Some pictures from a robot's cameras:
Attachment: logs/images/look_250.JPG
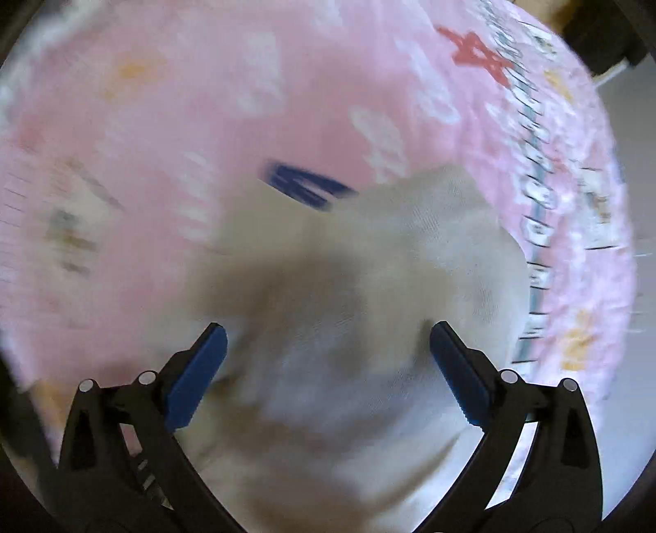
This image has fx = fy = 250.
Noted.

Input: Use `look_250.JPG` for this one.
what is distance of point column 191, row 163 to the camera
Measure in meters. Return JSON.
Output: {"answer_m": 0.226}
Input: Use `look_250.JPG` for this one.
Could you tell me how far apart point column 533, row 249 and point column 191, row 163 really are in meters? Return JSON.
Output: {"answer_m": 0.406}
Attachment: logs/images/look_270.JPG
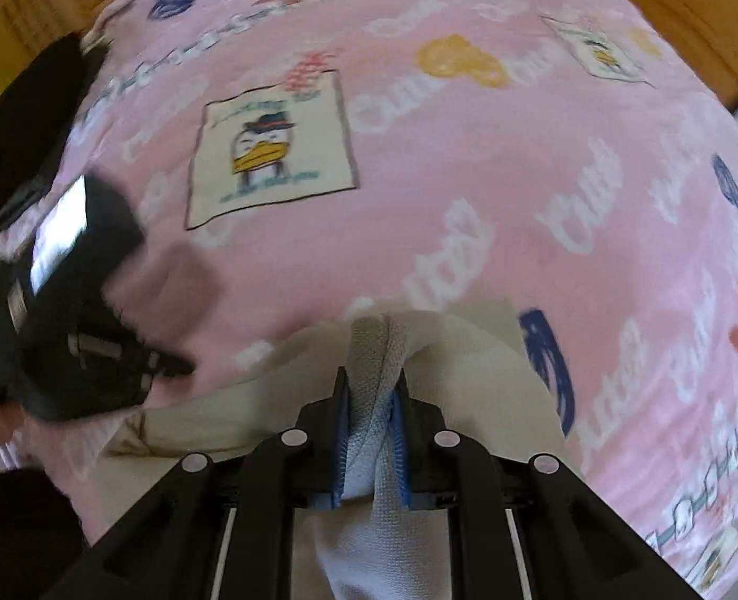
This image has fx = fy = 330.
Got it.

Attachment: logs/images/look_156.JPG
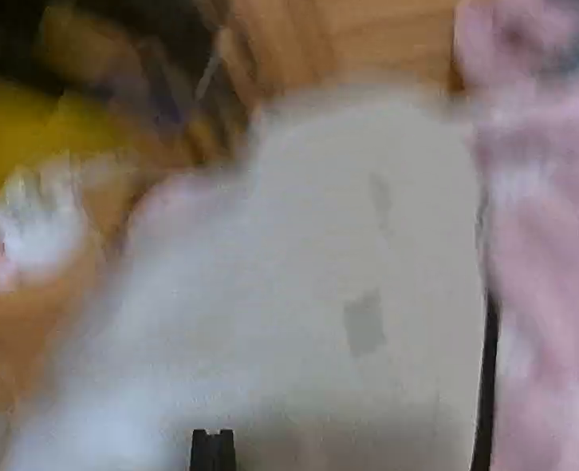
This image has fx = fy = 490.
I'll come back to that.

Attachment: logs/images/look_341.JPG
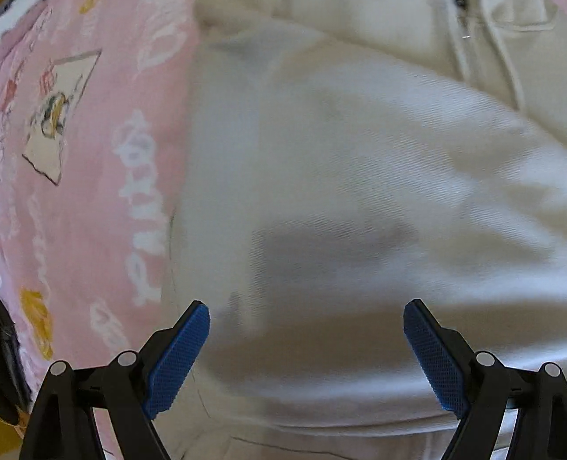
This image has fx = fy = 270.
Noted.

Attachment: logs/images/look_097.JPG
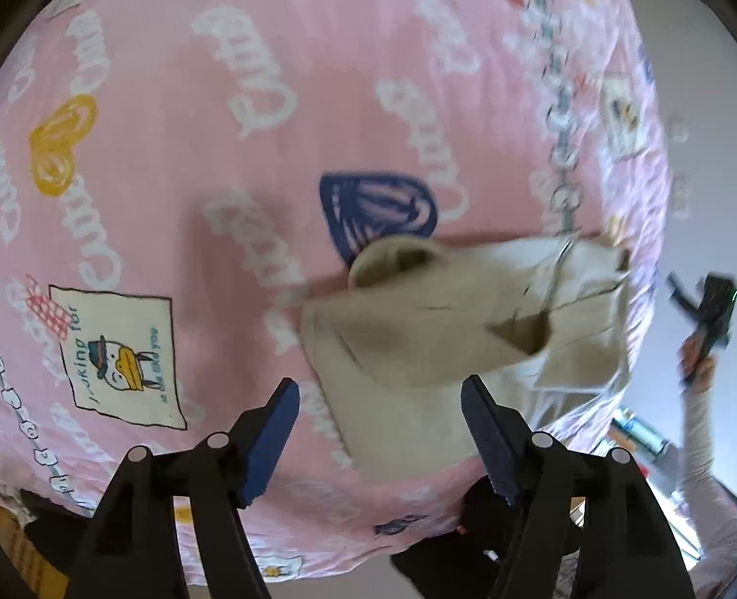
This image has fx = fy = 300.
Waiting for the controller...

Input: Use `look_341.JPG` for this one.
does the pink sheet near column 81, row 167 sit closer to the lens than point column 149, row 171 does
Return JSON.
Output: {"answer": false}
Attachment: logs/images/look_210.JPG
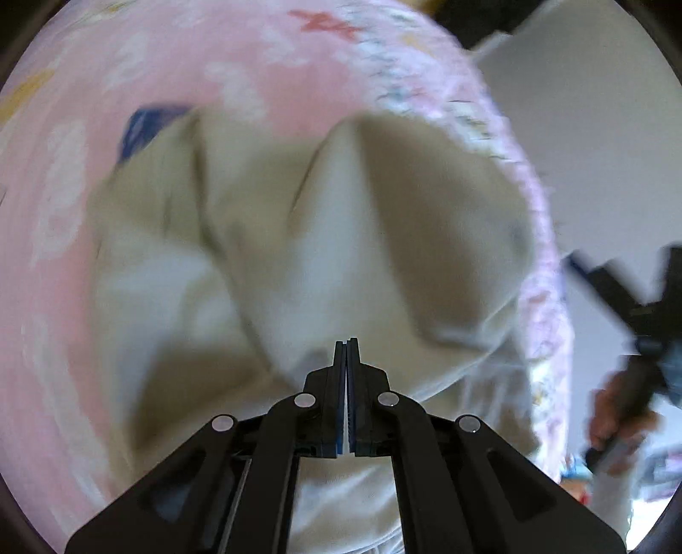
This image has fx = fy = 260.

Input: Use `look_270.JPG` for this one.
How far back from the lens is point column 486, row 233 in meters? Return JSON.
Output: {"answer_m": 0.253}
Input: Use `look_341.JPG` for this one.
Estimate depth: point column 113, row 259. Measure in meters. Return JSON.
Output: {"answer_m": 0.205}
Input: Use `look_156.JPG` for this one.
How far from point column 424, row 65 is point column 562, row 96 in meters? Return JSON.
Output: {"answer_m": 0.262}
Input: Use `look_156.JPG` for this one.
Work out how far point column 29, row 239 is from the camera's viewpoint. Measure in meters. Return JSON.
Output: {"answer_m": 0.695}
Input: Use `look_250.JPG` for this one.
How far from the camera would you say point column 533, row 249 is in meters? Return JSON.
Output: {"answer_m": 0.234}
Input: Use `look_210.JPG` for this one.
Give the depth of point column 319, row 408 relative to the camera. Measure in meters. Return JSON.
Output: {"answer_m": 0.074}
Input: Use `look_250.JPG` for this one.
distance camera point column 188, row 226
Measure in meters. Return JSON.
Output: {"answer_m": 0.221}
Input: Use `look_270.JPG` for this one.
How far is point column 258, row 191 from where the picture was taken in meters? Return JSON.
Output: {"answer_m": 0.271}
